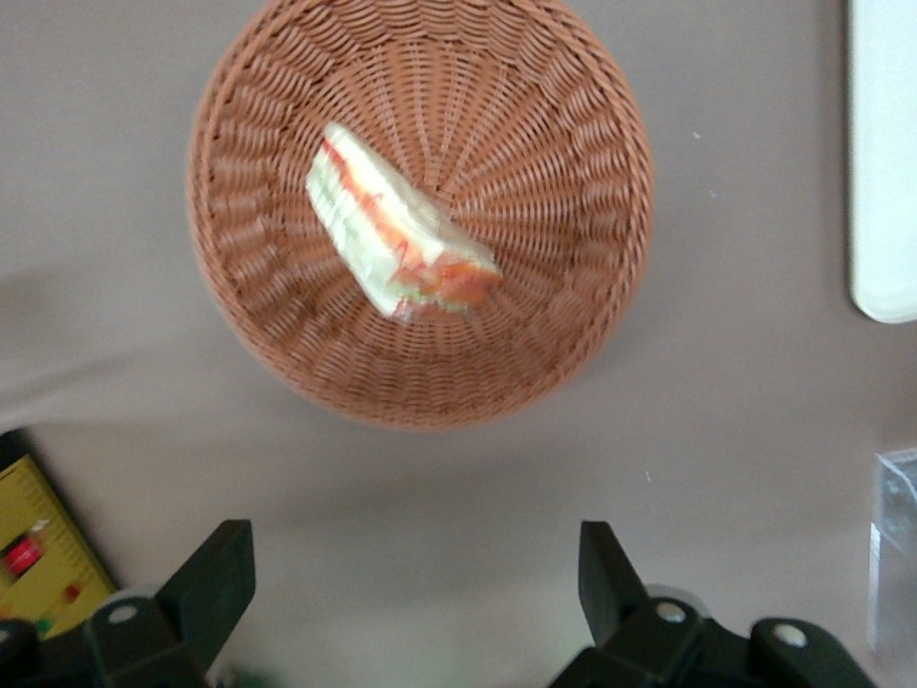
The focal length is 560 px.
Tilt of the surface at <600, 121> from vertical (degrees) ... 31
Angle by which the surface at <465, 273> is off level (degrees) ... 59
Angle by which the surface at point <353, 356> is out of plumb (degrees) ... 36
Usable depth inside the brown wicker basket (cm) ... 4.5
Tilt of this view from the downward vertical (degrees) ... 20
